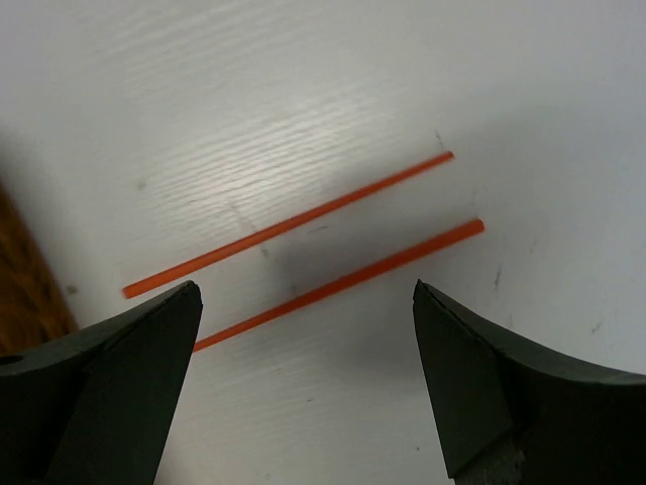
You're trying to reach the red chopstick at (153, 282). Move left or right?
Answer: left
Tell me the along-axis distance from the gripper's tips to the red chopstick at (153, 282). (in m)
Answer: 0.040 m
